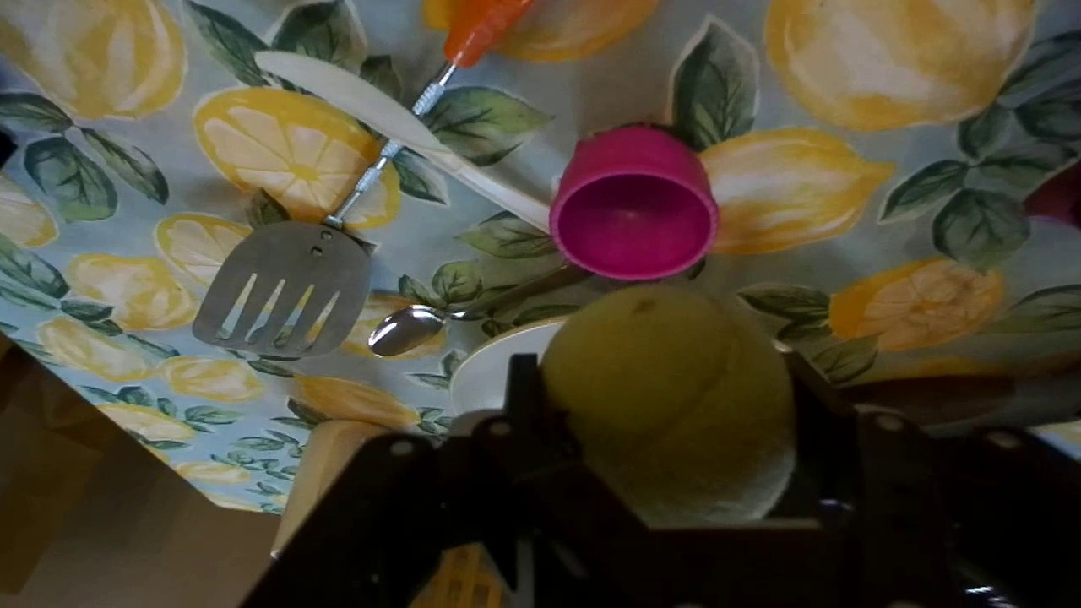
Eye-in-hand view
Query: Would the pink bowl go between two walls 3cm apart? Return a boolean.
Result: false
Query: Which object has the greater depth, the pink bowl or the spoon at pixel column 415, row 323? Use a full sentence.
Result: Out of the pink bowl and the spoon at pixel column 415, row 323, the one further from the camera is the spoon.
